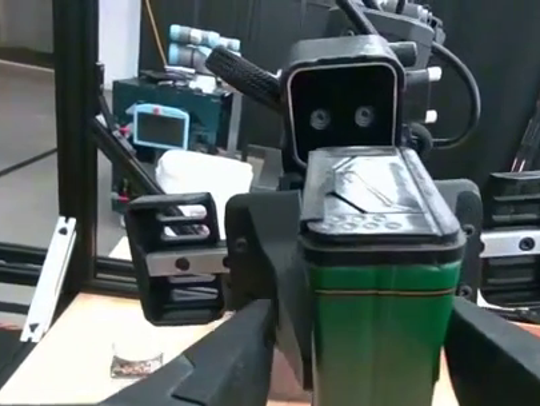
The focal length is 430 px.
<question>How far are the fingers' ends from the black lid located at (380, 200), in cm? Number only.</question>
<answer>3.2</answer>
